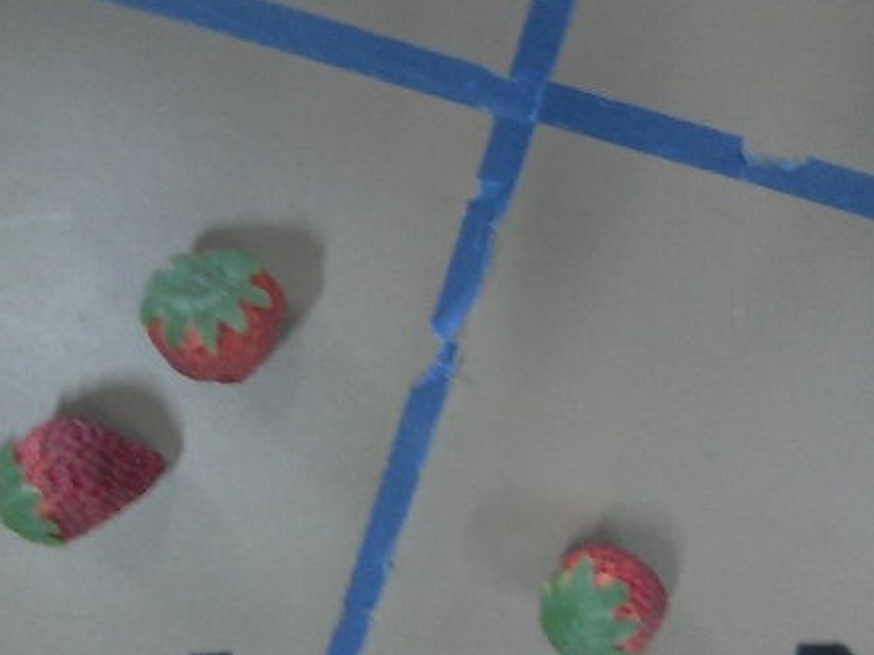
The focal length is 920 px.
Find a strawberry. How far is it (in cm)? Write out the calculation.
Position in the image: (70, 473)
Opposite edges: (45, 422), (100, 521)
Span in the image = √((100 - 45)² + (521 - 422)²) = 113 px
Physical span ≈ 2.7 cm
Distance = focal length · physical span / span in the image = 920 · 2.7 / 113 = 22.0 cm
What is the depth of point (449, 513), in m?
0.251
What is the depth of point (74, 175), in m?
0.221
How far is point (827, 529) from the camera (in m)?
0.252
